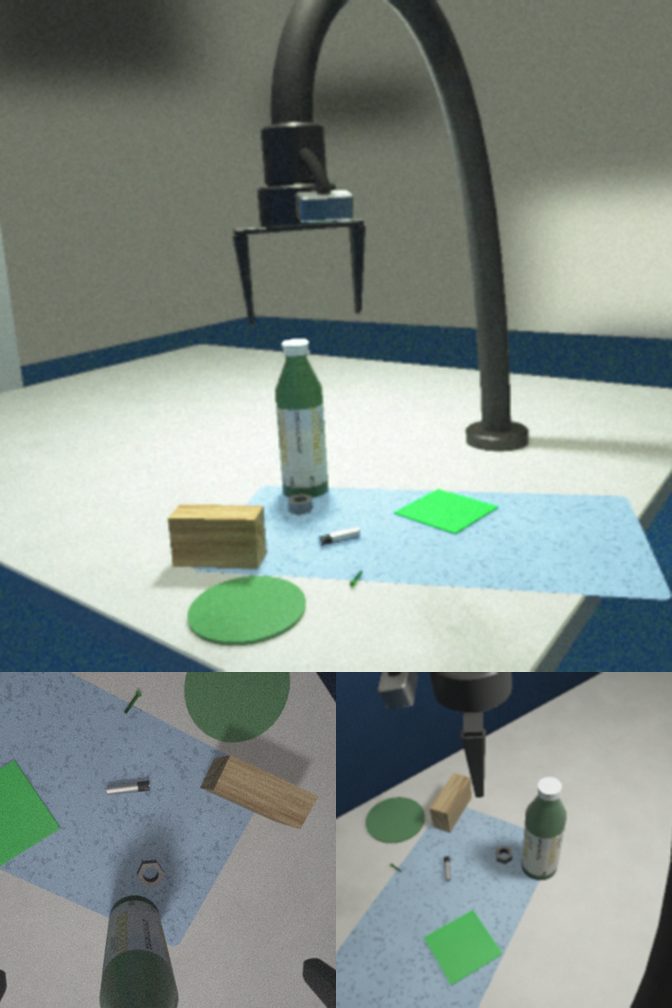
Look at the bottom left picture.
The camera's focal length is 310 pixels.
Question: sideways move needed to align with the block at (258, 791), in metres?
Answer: Right 0.109 m

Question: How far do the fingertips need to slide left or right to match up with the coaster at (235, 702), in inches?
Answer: Right 3.9 in

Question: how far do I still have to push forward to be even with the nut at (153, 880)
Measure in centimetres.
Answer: 22.0 cm

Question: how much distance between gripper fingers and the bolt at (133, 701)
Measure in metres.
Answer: 0.265 m

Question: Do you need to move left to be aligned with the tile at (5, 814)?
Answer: Yes

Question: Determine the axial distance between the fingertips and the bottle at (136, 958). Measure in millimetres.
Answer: 106 mm

